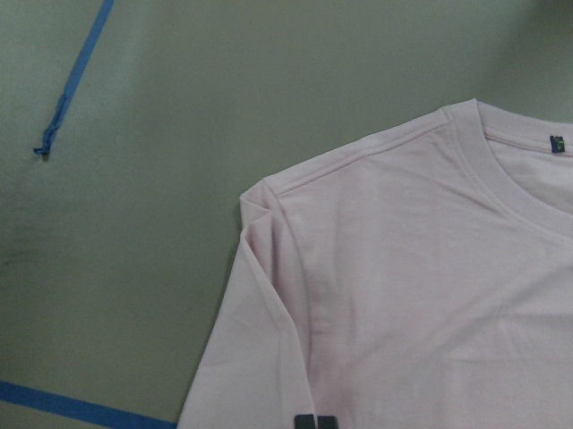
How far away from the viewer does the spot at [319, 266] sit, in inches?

About 9.9 in

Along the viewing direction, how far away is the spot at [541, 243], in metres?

About 0.248 m

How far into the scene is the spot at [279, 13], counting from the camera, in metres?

About 0.322 m

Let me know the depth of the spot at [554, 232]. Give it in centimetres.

About 25.0 cm

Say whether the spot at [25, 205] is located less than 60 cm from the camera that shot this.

Yes

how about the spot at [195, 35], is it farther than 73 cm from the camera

No

